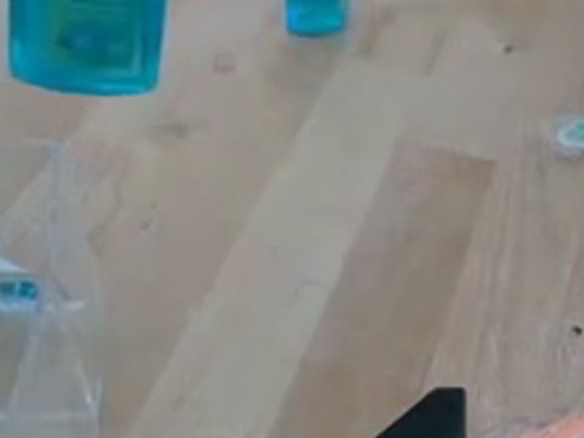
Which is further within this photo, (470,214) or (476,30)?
(476,30)

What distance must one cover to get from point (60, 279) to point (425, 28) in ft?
0.782

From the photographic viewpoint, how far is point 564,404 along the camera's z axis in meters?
0.313

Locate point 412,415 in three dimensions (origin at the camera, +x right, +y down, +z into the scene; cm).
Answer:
(1.3, 2.2, 9.5)

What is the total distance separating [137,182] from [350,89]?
4.57 inches

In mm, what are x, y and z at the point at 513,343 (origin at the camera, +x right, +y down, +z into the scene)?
(88, 49, 333)

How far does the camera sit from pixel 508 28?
0.480 metres

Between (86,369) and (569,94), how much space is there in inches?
10.62

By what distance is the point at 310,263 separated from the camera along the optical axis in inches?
14.39

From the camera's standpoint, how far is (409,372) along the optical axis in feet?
1.071

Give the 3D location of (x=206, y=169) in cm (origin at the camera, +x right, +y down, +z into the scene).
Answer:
(-3.6, -2.2, 40.5)

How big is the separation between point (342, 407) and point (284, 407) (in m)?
0.021

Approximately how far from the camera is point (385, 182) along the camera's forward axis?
397 millimetres

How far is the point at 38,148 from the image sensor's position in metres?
0.416

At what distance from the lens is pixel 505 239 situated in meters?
0.371

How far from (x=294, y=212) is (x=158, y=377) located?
0.096m

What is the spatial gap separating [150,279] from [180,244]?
2.1 centimetres

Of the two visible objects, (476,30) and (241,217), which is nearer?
(241,217)

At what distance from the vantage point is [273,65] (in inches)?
18.00

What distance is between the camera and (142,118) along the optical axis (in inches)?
16.94
